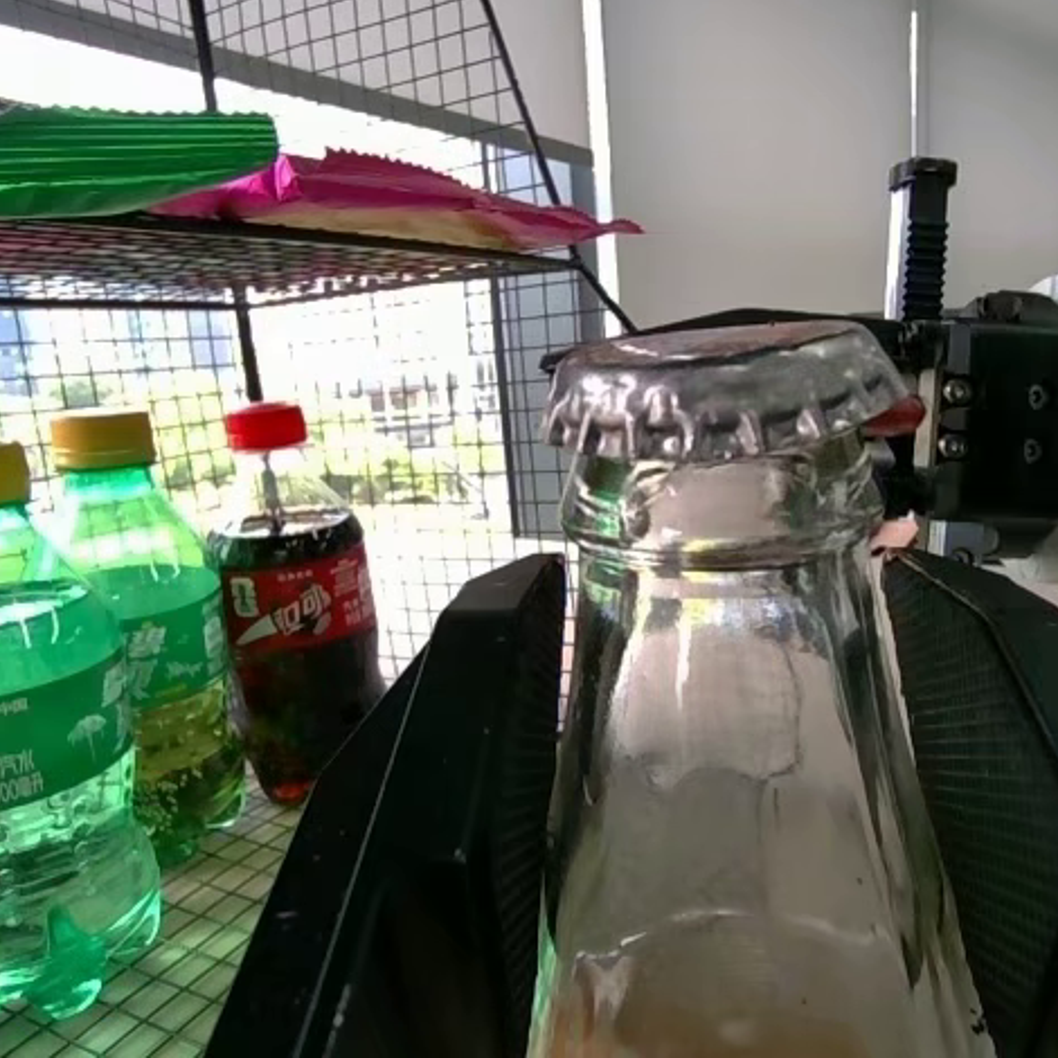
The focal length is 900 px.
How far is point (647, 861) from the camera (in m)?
0.083
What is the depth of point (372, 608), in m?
0.367
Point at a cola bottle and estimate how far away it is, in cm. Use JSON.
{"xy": [289, 545], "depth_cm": 33.6}
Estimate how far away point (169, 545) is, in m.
0.307
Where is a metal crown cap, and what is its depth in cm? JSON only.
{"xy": [739, 392], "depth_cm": 8.1}
